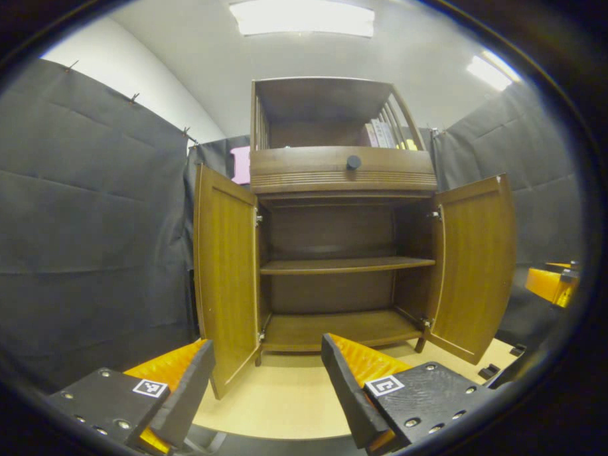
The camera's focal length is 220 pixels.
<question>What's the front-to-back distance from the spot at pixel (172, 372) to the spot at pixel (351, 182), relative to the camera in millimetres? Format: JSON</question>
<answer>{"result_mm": 529}</answer>
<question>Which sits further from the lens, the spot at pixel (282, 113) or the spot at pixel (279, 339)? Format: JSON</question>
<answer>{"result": "spot at pixel (282, 113)"}</answer>
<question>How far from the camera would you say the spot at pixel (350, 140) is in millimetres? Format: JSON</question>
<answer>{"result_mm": 1002}</answer>
